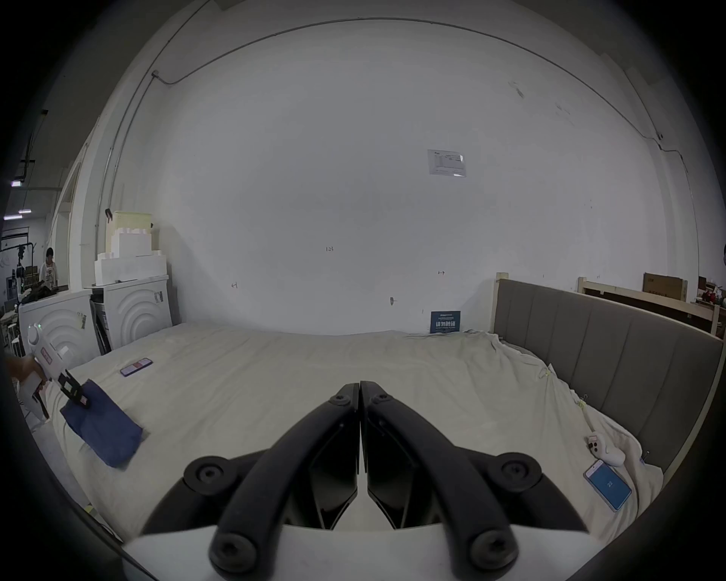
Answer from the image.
Could you estimate how far the spot at [510, 328] is from the camera (cm)?
85.4 centimetres
Quick one: depth of the spot at [515, 217] (cm)?
105.6 centimetres
what is distance of the spot at [197, 154] to the camera
Measure in cm.
110.2 centimetres
dist the spot at [497, 254] to the spot at [246, 313] (cm)?
158.7 centimetres
Quick one: depth of the spot at [246, 313] (cm)?
124.4 centimetres
I'd like to know which is nearer the camera: the spot at [315, 303] or the spot at [526, 418].
the spot at [526, 418]
i need the depth for the spot at [497, 254]
Measure in cm.
109.9 centimetres
